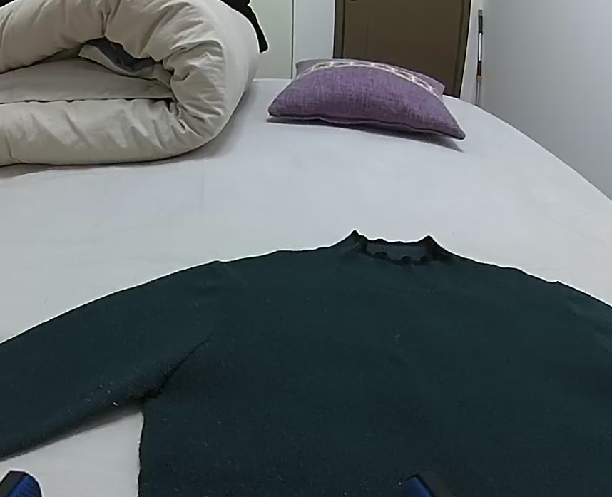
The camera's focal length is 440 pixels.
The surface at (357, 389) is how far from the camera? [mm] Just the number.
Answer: 307
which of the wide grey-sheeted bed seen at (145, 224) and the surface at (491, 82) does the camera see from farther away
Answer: surface at (491, 82)
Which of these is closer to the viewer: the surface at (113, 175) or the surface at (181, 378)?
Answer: surface at (181, 378)
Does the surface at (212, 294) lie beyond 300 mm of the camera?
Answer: yes
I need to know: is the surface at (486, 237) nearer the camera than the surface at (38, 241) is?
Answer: no
